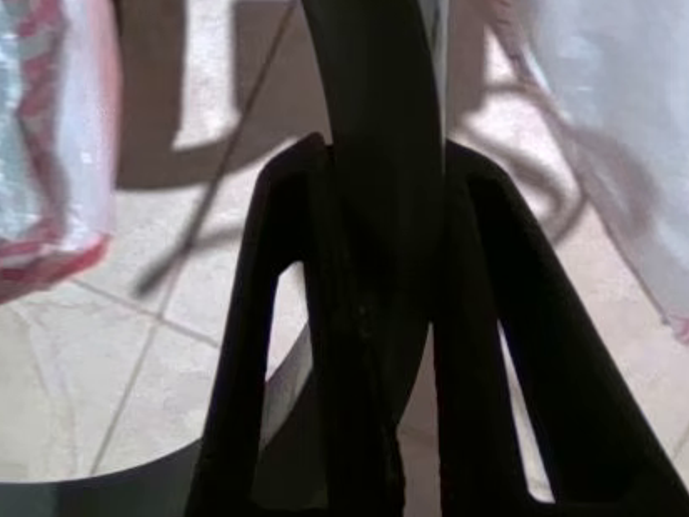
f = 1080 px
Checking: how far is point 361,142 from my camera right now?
roughly 0.112 m
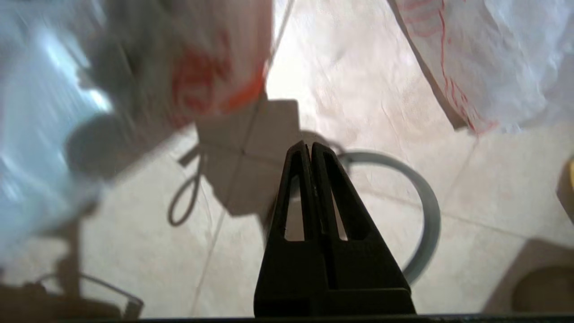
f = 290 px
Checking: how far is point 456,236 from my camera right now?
roughly 0.446 m
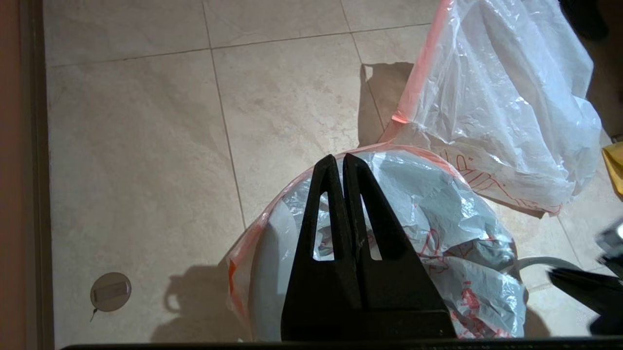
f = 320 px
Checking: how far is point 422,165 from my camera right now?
roughly 0.313 m
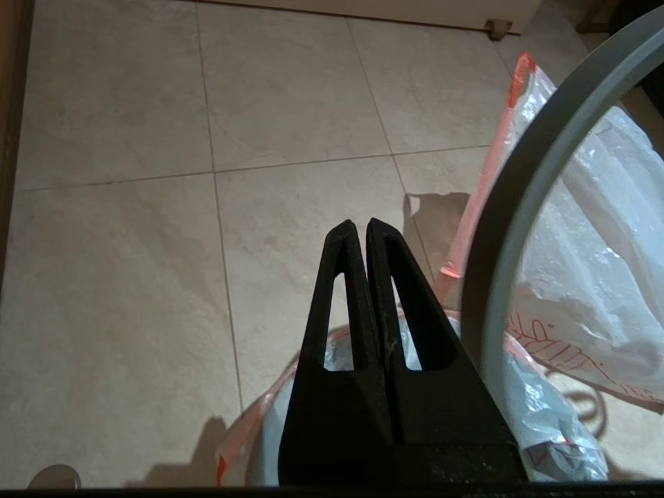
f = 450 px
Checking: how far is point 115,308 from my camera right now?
roughly 0.624 m
